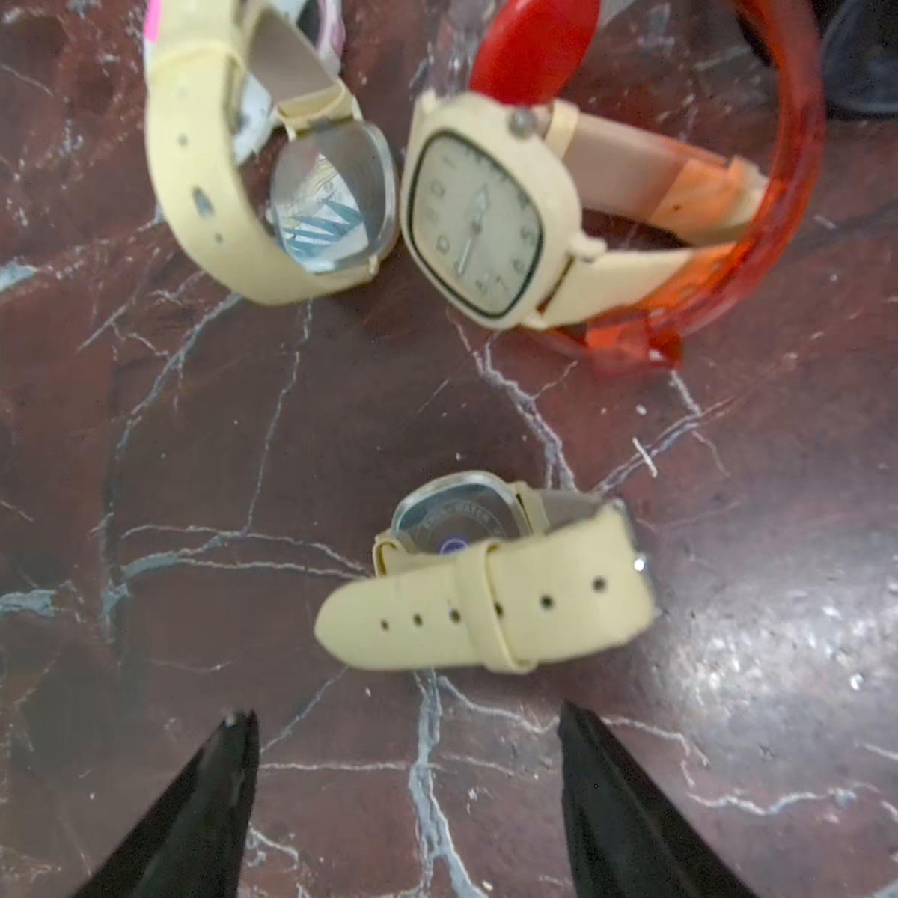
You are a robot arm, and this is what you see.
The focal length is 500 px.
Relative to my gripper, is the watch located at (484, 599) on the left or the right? right
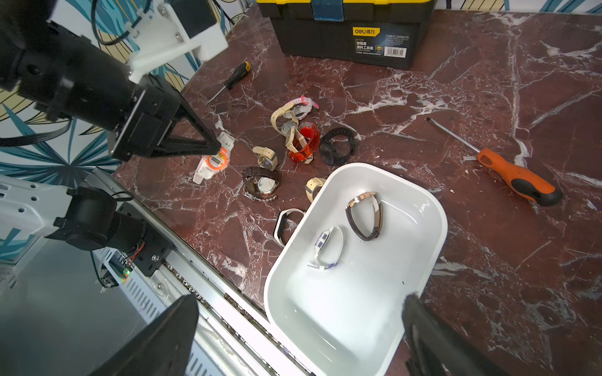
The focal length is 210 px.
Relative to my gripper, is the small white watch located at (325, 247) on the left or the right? right
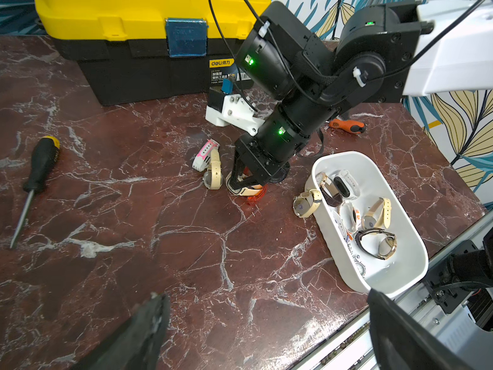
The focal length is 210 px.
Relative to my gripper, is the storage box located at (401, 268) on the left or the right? right
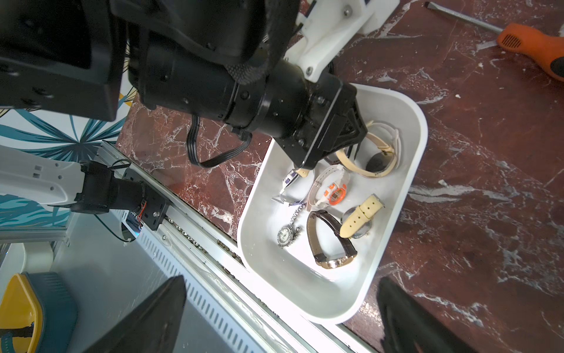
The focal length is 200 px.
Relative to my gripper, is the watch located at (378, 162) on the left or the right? right
